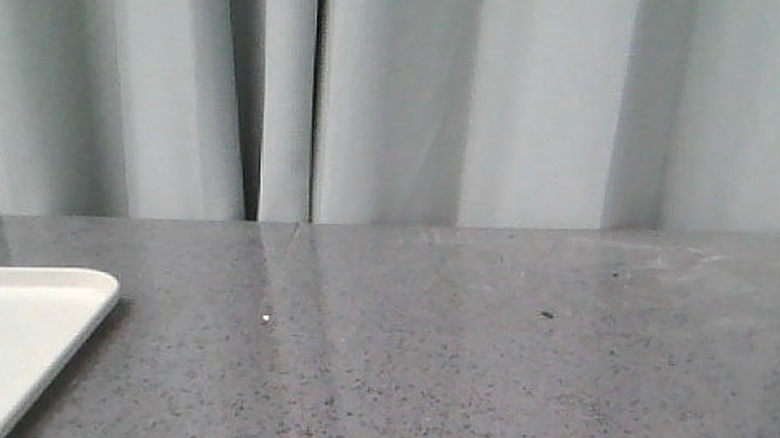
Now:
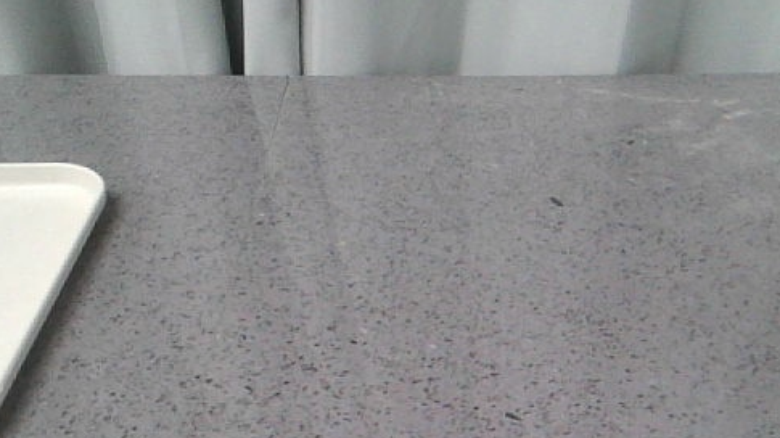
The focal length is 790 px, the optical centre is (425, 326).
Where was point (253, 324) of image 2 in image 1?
[251, 398]
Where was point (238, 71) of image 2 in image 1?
[252, 218]
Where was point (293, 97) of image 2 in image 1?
[301, 237]
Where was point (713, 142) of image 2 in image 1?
[692, 277]
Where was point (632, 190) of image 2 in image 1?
[619, 309]
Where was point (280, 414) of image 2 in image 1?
out of view
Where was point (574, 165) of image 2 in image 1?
[563, 289]
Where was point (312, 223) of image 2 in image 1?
[314, 325]
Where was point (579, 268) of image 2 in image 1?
[571, 363]
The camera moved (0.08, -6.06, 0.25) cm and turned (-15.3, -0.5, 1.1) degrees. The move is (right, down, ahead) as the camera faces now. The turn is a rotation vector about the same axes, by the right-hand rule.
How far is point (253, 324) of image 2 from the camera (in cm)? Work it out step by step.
Match in image 1: (251, 398)
Lens distortion: small
With the camera's turn undone = (251, 398) rotated by (15.3, 0.5, -1.1) degrees = (256, 189)
Parallax in y = 189 - 324 = -135 px
Pixels from centre = 189 - 326 = -137 px
Depth = (focal length × move down - pixels from centre × move ahead) / parallax = (790 × (-6.06) - (-137) × 0.25) / (-135) = (-4787.4 - (-34.25)) / (-135) = -4753.15 / (-135) = 35.2 cm
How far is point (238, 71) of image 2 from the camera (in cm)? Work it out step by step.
Match in image 1: (252, 218)
Lens distortion: small
With the camera's turn undone = (252, 218) rotated by (15.3, 0.5, -1.1) degrees = (242, -7)
Parallax in y = -7 - 71 = -78 px
Pixels from centre = -7 - 326 = -333 px
Depth = (focal length × move down - pixels from centre × move ahead) / parallax = (790 × (-6.06) - (-333) × 0.25) / (-78) = (-4787.4 - (-83.25)) / (-78) = -4704.15 / (-78) = 60.3 cm
